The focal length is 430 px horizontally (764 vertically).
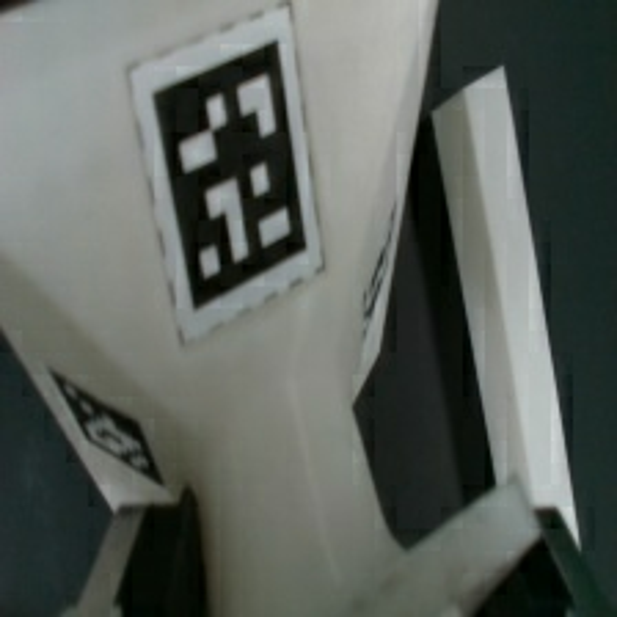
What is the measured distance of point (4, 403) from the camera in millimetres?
180

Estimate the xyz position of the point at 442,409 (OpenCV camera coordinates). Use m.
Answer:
(0.066, 0.030, 0.223)

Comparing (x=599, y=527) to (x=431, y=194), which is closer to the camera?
(x=431, y=194)

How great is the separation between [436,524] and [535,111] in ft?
0.433

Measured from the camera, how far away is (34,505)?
0.184 m

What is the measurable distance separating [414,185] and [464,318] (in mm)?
47

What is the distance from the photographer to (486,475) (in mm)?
229

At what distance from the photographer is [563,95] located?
0.232 meters

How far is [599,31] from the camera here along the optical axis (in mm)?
236

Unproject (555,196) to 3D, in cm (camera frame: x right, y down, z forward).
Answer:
(12.9, -3.2, 23.3)

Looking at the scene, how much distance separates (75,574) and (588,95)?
28.6cm

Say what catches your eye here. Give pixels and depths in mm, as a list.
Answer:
- long white bar (502, 331): 196 mm

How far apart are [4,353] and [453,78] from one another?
21.5 centimetres

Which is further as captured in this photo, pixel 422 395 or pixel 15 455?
pixel 422 395

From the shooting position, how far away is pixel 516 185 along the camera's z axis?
19.2 centimetres

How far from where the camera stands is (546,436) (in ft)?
0.654

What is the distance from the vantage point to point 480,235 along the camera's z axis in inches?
7.79
